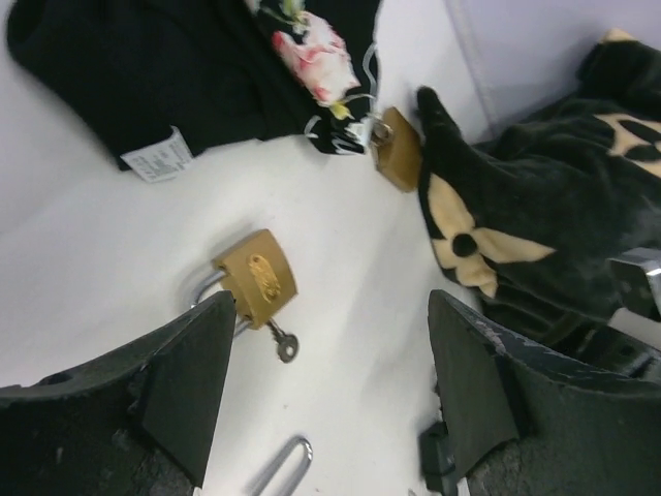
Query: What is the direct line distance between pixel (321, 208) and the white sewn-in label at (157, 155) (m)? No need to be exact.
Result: Around 0.14 meters, point to point.
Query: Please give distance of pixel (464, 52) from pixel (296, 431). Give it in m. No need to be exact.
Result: 0.53 meters
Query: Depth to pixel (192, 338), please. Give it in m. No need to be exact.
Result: Close to 0.10 meters.
